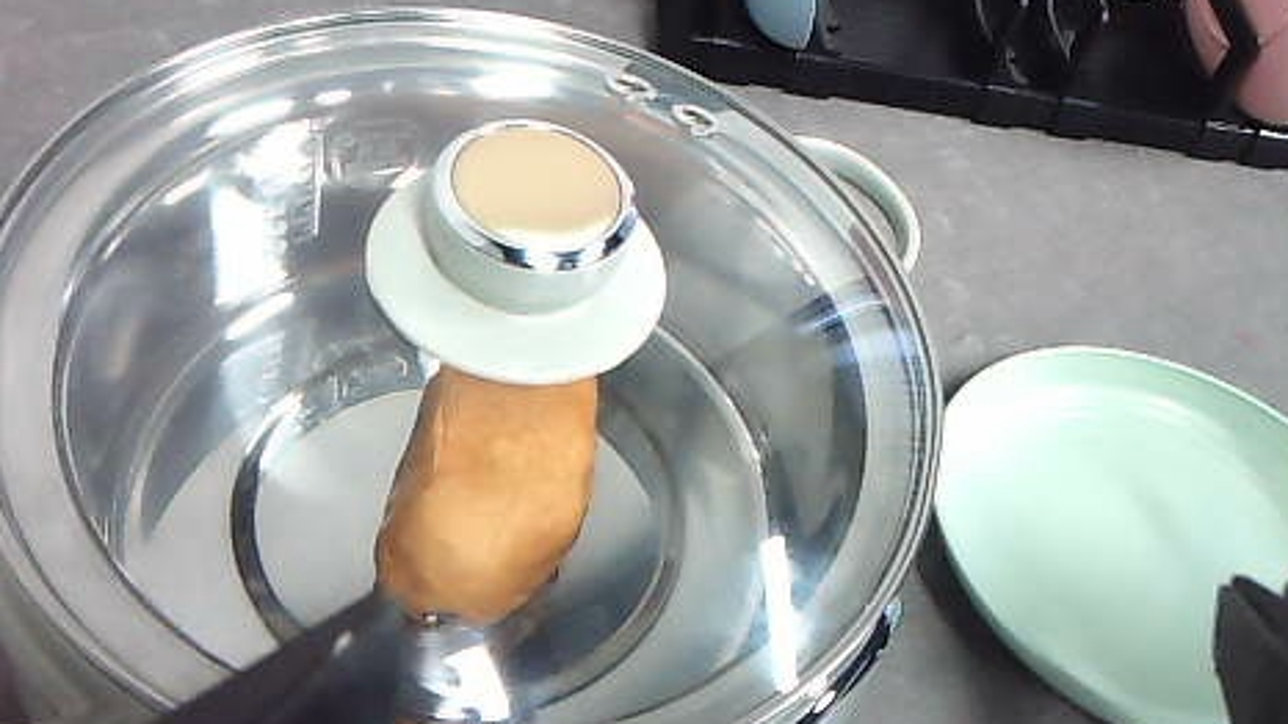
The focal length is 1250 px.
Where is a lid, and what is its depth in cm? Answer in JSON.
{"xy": [181, 429], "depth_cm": 37.7}
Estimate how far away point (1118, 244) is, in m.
0.663
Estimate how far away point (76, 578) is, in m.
0.263
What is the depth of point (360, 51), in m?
0.379
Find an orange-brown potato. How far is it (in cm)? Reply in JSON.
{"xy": [490, 496], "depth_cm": 34.1}
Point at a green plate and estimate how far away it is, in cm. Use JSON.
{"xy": [1115, 482], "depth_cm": 55.8}
